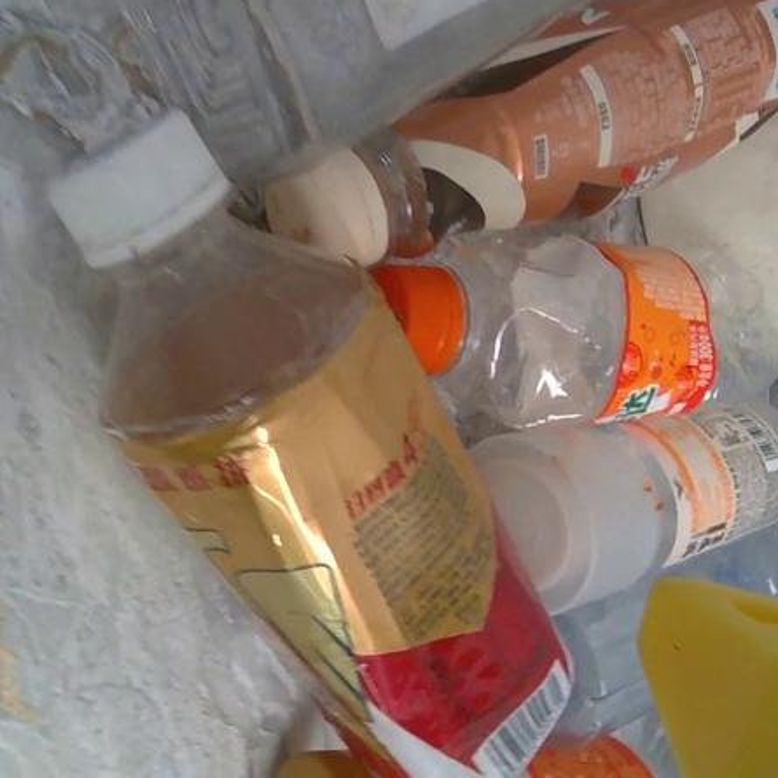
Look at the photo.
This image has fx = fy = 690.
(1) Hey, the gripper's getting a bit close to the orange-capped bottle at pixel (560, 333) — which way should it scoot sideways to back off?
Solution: left
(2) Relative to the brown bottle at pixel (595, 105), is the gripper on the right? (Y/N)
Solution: N
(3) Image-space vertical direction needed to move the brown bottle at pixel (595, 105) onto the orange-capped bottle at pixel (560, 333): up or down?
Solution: down
